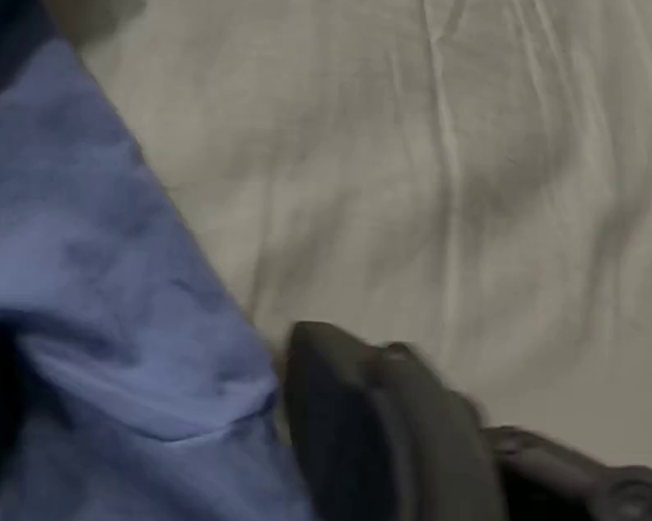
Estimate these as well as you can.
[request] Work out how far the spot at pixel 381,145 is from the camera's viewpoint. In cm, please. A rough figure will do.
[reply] 14 cm from the camera.
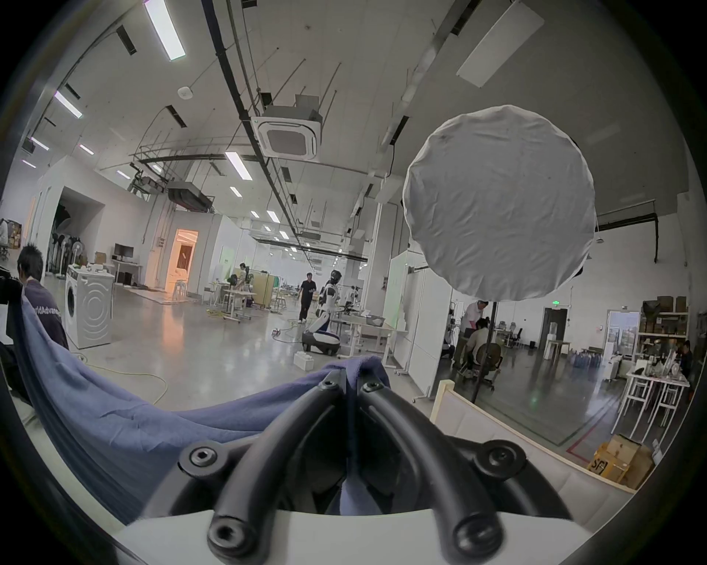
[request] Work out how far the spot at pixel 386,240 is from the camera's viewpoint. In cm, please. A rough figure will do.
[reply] 600 cm from the camera.
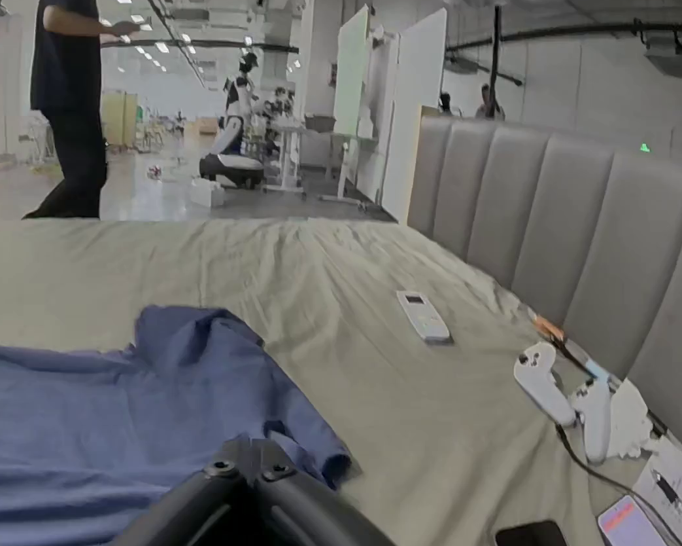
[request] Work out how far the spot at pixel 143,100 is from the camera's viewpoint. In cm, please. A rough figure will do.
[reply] 568 cm from the camera.
